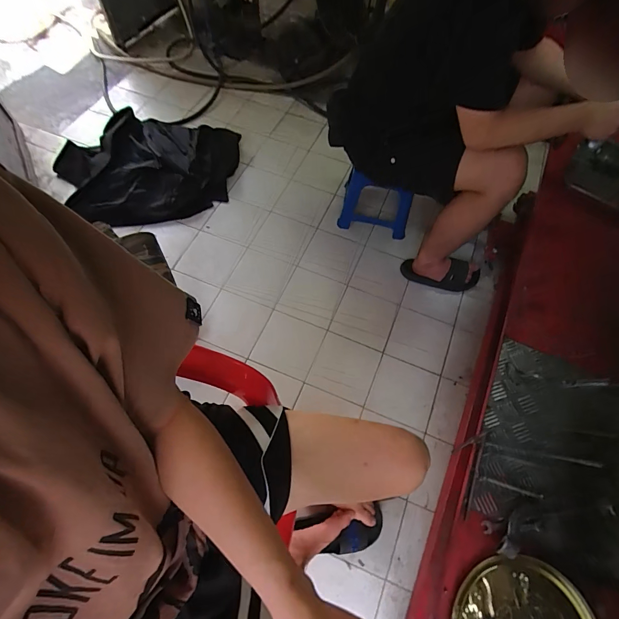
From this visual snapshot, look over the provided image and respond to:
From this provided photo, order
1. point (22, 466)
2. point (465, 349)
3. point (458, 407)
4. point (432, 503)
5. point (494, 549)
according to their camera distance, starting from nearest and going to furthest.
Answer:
point (22, 466) < point (494, 549) < point (432, 503) < point (458, 407) < point (465, 349)

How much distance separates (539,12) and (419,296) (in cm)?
91.5

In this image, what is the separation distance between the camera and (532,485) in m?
0.67

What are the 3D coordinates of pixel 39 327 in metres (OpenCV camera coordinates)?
(-0.156, 0.011, 0.208)

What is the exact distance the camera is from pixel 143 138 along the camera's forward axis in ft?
5.00

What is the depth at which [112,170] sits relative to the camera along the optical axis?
4.796ft

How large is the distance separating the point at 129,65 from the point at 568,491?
2404 mm

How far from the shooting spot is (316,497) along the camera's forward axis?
51.3 cm

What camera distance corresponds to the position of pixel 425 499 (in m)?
0.94

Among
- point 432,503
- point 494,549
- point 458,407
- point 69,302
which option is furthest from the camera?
point 458,407

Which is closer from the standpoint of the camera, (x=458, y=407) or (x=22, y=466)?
(x=22, y=466)

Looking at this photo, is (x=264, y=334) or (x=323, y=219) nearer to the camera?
(x=264, y=334)

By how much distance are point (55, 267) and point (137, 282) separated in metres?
0.11

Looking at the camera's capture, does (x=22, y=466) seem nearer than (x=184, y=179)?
Yes

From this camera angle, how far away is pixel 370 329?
1187mm

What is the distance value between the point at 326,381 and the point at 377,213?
2.305 ft

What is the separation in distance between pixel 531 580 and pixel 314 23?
2.20 m

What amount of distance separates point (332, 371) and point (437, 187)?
664mm

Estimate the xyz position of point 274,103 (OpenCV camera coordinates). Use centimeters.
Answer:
(-16.4, -98.6, 180.2)

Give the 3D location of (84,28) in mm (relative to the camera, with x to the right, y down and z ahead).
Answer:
(-1232, -1529, 2107)

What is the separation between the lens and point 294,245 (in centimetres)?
135.7

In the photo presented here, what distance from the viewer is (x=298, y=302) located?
121.9 cm

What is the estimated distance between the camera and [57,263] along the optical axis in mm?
212
